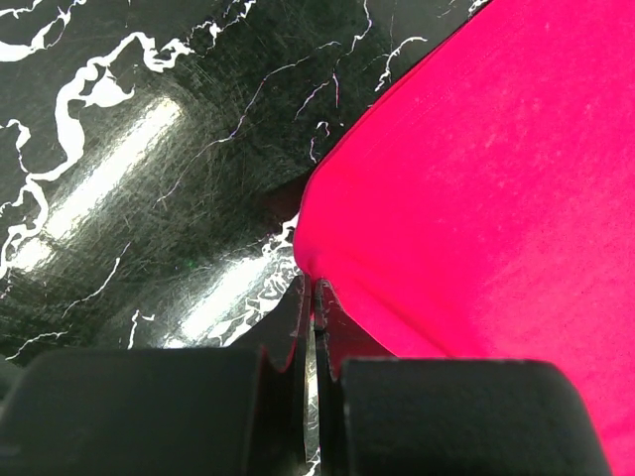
In this image, the depth of the spot at <396, 15> is roughly 0.208 m.
The spot at <547, 43> sits 0.230 m from the camera.
From the viewpoint of this photo, the spot at <474, 234> is 0.250 m away.
A string stretched from the spot at <190, 23> to the spot at <547, 43> would measure 0.205 m.
The spot at <396, 15> lies at a distance from the spot at <147, 220> of about 0.173 m.
